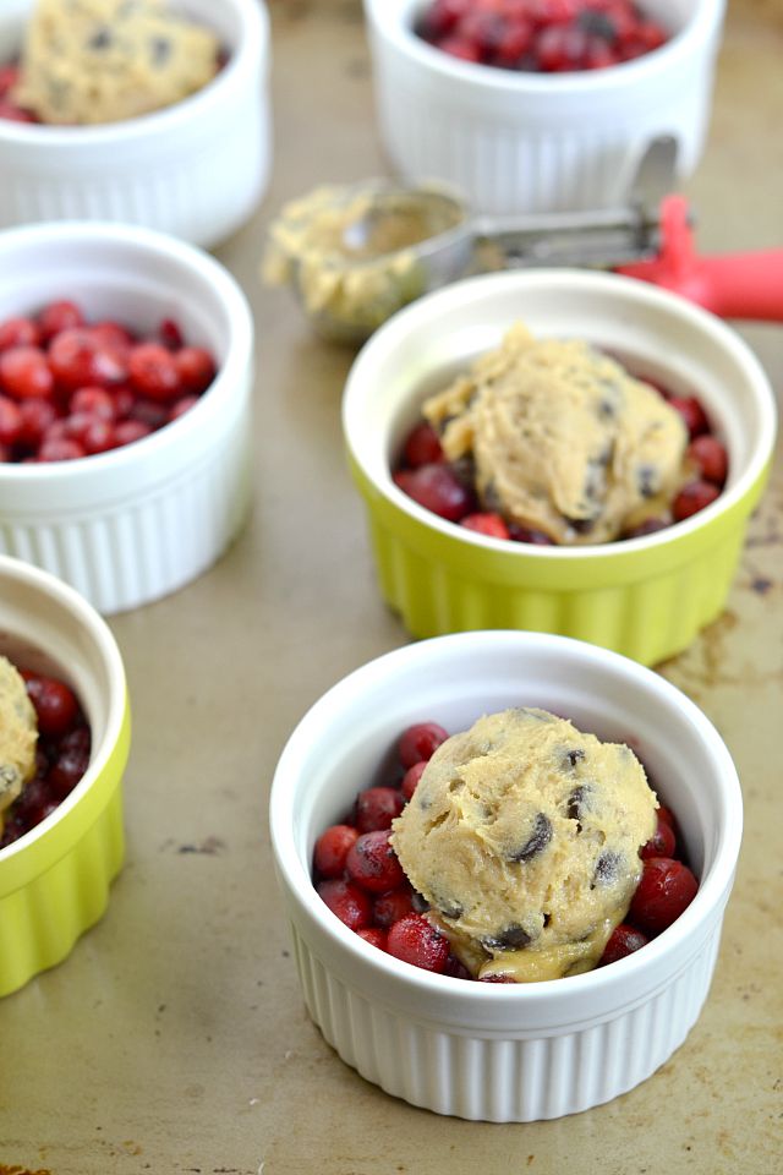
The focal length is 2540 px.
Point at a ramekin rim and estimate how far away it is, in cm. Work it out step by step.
Pixel: (554, 985)
Edges: (268, 805), (742, 828)
Size in the image = √((742 - 268)² + (828 - 805)²) = 475 px
Real size ≈ 9.1 cm
Distance = focal length · real size / size in the image = 2540 · 9.1 / 475 = 48.7 cm
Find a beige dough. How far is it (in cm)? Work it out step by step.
Pixel: (526, 843)
Edges: (514, 976), (541, 711)
Size in the image = √((541 - 514)² + (976 - 711)²) = 266 px
Real size ≈ 5.1 cm
Distance = focal length · real size / size in the image = 2540 · 5.1 / 266 = 48.7 cm
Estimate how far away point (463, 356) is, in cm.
62.0
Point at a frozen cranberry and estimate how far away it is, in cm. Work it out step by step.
Pixel: (662, 894)
Edges: (641, 929), (680, 861)
Size in the image = √((680 - 641)² + (929 - 861)²) = 78 px
Real size ≈ 1.5 cm
Distance = focal length · real size / size in the image = 2540 · 1.5 / 78 = 48.8 cm
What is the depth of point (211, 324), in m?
0.632
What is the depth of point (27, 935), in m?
0.516
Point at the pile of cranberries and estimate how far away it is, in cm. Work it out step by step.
Pixel: (401, 910)
Edges: (313, 858), (691, 898)
Size in the image = √((691 - 313)² + (898 - 858)²) = 380 px
Real size ≈ 7.5 cm
Distance = focal length · real size / size in the image = 2540 · 7.5 / 380 = 50.1 cm
